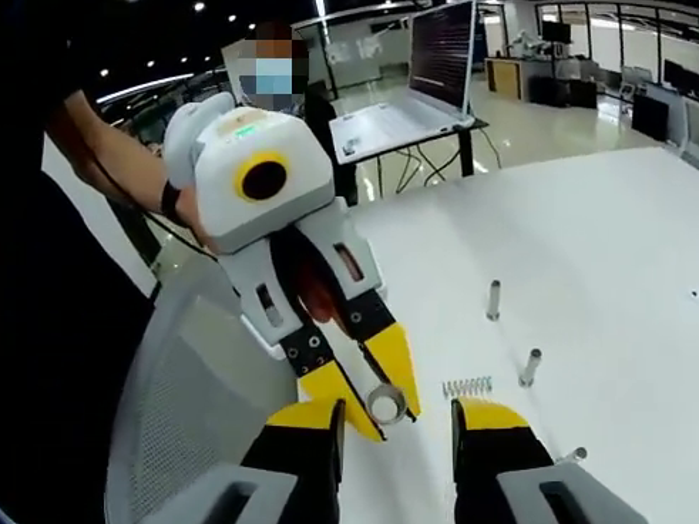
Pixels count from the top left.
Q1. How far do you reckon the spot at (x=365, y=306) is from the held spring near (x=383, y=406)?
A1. approx. 0.051 meters

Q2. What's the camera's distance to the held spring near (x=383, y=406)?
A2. approx. 0.130 meters

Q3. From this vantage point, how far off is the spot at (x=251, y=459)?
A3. approx. 0.066 meters

